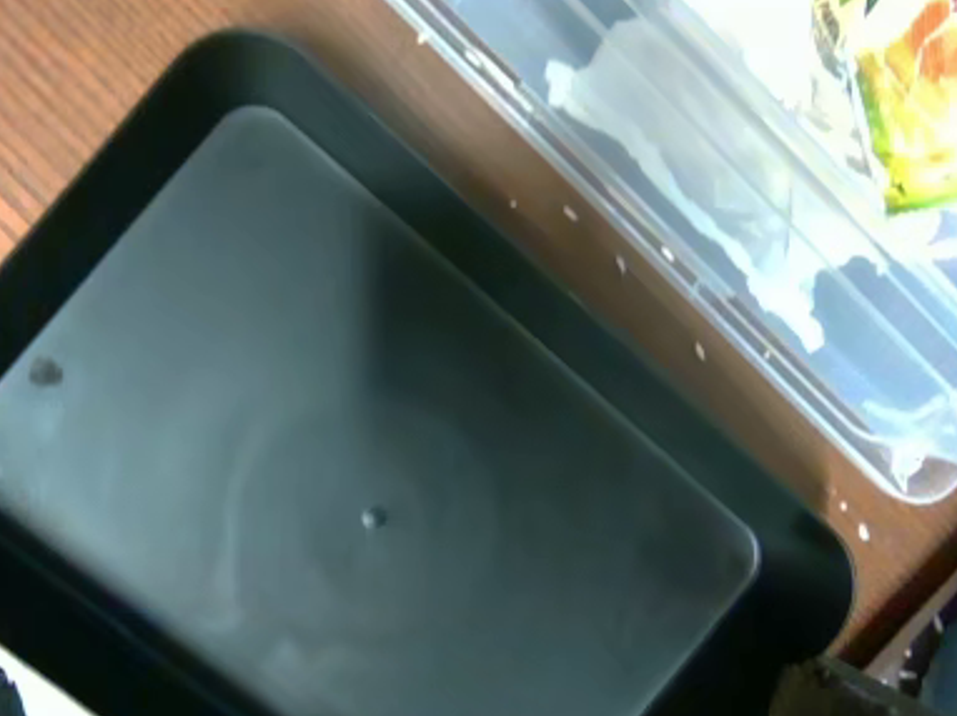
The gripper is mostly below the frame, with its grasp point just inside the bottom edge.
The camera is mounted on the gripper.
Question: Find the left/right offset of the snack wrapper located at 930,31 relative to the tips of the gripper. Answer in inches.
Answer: 6.2 inches to the right, more or less.

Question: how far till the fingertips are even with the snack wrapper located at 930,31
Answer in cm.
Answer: 19.2 centimeters.

